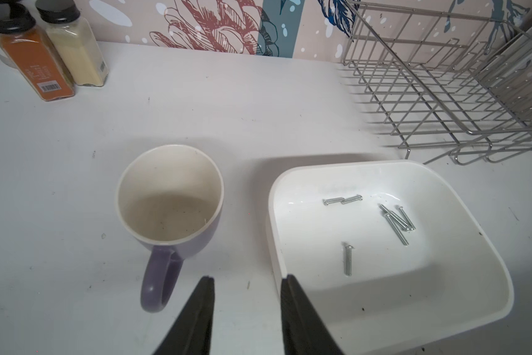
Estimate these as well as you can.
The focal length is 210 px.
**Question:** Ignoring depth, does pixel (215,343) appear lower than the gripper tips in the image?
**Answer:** yes

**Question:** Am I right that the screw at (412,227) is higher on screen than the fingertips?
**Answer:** yes

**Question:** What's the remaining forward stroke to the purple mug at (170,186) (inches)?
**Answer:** ~5.0 inches

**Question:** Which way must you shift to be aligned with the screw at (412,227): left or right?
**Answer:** right

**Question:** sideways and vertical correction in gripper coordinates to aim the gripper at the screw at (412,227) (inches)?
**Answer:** right 9.1 inches, down 4.7 inches

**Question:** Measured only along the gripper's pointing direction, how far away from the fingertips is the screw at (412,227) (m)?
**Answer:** ~0.162 metres

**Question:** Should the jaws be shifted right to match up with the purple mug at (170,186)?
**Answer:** no

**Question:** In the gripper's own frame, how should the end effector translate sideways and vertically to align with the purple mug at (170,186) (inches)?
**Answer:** left 3.3 inches, down 1.2 inches

